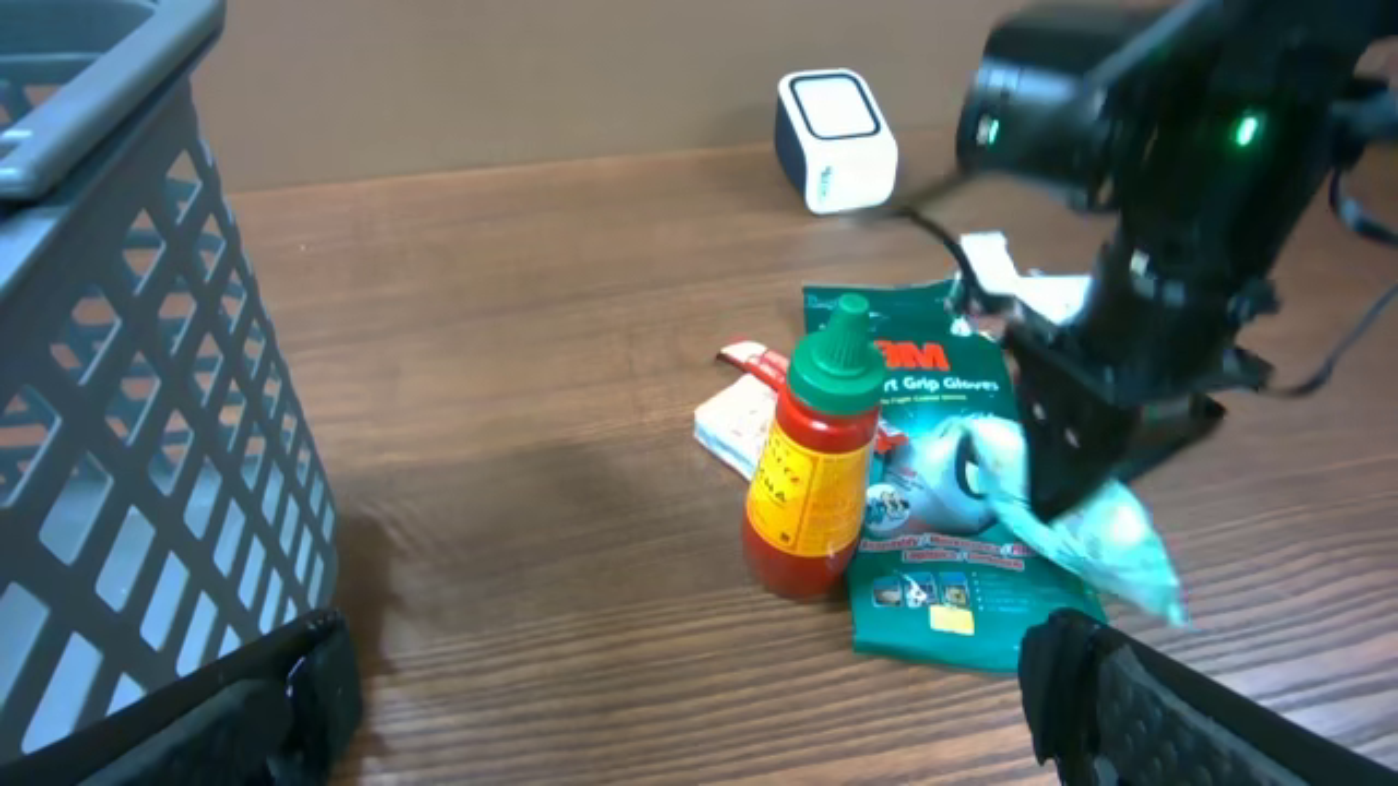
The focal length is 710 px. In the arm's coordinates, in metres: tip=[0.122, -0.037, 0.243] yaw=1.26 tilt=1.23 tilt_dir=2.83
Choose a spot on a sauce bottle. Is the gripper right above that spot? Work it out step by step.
Sauce bottle: at (813, 472)
Where the gripper would land: below the image
Gap right in the image: about 0.053 m
Gap up in the image: about 0.155 m
Image right, in the arm's axes = (cos(yaw), sin(yaw)) = (cos(1.26), sin(1.26)) = (0.306, 0.952)
Image up, in the arm's axes = (-sin(yaw), cos(yaw)) = (-0.952, 0.306)
Move = gap right * image right + gap up * image up = 0.053 * (0.306, 0.952) + 0.155 * (-0.952, 0.306) = (-0.131, 0.098) m
Target = tip + move = (0.122, -0.037) + (-0.131, 0.098) = (-0.009, 0.061) m
Length of the move = sqrt((-0.131)^2 + 0.098^2) = 0.164 m
Lined up (within 0.02 m)? 0.164 >= 0.02, so no
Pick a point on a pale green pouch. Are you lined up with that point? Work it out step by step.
Pale green pouch: at (1104, 544)
Where the gripper would land: below the image
Gap right in the image: about 0.198 m
Gap up in the image: about 0.146 m
Image right, in the arm's axes = (cos(yaw), sin(yaw)) = (cos(1.26), sin(1.26)) = (0.306, 0.952)
Image up, in the arm's axes = (-sin(yaw), cos(yaw)) = (-0.952, 0.306)
Move = gap right * image right + gap up * image up = 0.198 * (0.306, 0.952) + 0.146 * (-0.952, 0.306) = (-0.078, 0.233) m
Target = tip + move = (0.122, -0.037) + (-0.078, 0.233) = (0.044, 0.196) m
Length of the move = sqrt((-0.078)^2 + 0.233^2) = 0.246 m
Lined up (within 0.02 m)? 0.246 >= 0.02, so no
